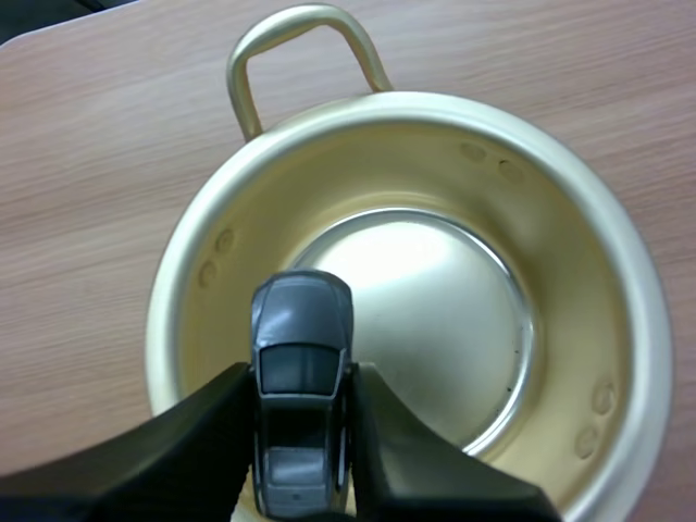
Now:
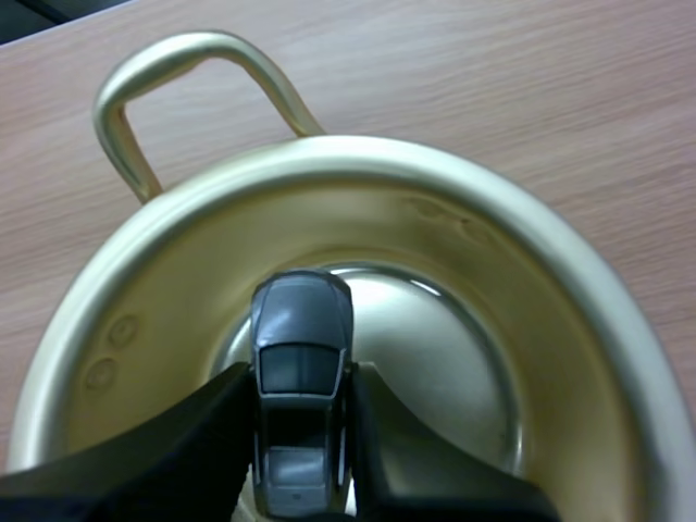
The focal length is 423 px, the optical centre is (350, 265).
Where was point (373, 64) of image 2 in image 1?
[417, 45]
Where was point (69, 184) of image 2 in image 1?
[146, 138]
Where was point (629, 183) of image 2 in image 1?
[630, 152]
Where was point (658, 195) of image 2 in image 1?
[653, 162]
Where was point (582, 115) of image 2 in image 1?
[593, 95]
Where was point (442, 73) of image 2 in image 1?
[476, 55]
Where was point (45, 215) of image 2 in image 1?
[125, 164]
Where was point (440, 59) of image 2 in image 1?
[476, 43]
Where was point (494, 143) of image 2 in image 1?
[519, 115]
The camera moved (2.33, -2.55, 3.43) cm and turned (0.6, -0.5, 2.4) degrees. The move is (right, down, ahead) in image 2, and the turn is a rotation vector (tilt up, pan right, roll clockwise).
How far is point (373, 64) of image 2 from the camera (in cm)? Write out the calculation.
In image 1: (417, 45)
Lens distortion: small
Without the rotation = (417, 45) rotated by (-0.6, 0.5, -2.4) degrees = (411, 48)
Parallax in x = 411 - 373 = 38 px
Pixels from centre = 411 - 350 = 61 px
Depth = (focal length * move right - pixels from centre * move ahead) / parallax = (423 * 2.33 - 61 * 3.43) / 38 = (985.59 - 209.23) / 38 = 776.36 / 38 = 20.4 cm
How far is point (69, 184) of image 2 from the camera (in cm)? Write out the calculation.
In image 1: (146, 138)
Lens distortion: small
Without the rotation = (146, 138) rotated by (-0.6, 0.5, -2.4) degrees = (146, 152)
Parallax in x = 146 - 69 = 77 px
Pixels from centre = 146 - 350 = -204 px
Depth = (focal length * move right - pixels from centre * move ahead) / parallax = (423 * 2.33 - (-204) * 3.43) / 77 = (985.59 - (-699.72)) / 77 = 1685.31 / 77 = 21.9 cm
